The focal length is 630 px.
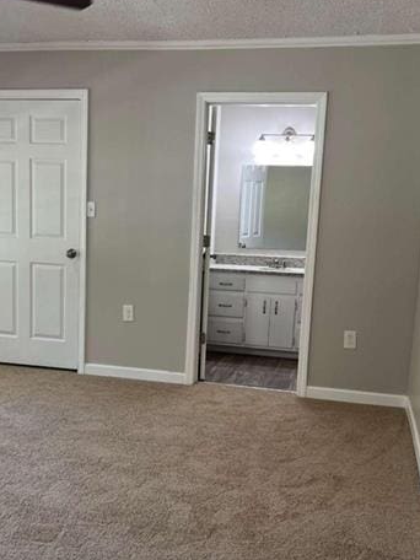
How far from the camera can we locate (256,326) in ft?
18.9

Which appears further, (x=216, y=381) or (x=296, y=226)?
(x=296, y=226)

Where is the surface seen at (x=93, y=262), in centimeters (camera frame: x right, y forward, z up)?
(-86, 464, 13)

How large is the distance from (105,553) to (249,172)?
4.46 m

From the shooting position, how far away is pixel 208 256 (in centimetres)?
468

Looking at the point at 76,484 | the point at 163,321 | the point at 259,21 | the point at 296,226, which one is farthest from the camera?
the point at 296,226

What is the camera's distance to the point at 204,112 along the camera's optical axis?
4.42 metres

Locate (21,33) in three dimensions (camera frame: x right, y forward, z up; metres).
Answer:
(-1.27, 4.24, 1.65)

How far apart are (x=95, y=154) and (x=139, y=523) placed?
9.27 ft

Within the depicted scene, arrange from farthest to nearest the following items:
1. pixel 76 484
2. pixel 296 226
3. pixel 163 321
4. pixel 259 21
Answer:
pixel 296 226 > pixel 163 321 > pixel 259 21 > pixel 76 484

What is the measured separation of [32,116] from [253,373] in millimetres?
2625

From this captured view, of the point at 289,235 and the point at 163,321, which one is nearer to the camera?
the point at 163,321

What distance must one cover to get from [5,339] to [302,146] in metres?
3.24

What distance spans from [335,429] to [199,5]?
2.55m

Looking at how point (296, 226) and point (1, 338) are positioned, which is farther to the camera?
point (296, 226)

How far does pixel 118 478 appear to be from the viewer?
296 centimetres

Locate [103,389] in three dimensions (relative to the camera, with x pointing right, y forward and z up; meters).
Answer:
(-0.74, 4.34, -0.77)

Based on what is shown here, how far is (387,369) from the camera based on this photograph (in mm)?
4333

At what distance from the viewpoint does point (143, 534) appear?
97.4 inches

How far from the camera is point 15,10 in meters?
3.68

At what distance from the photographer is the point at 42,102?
461cm

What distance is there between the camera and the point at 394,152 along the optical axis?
13.8ft

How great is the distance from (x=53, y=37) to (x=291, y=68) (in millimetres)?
1622
